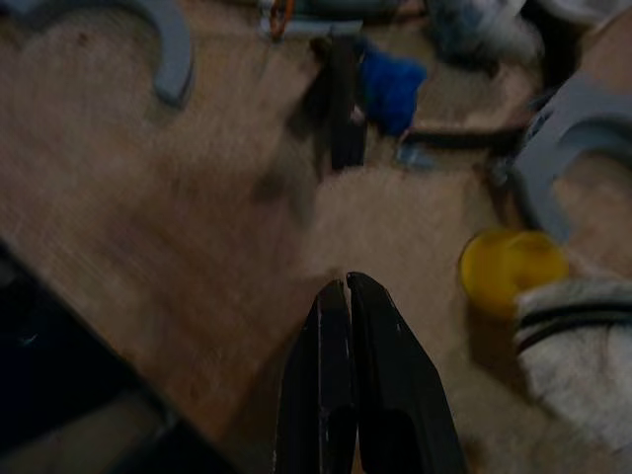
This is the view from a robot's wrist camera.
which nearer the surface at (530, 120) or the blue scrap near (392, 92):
blue scrap near (392, 92)
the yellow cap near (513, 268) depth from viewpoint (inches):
4.5
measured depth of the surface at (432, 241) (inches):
5.0
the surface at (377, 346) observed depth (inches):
3.0
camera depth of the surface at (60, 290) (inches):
4.5
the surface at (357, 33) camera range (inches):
5.4
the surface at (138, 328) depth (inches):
4.5
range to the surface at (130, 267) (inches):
4.6
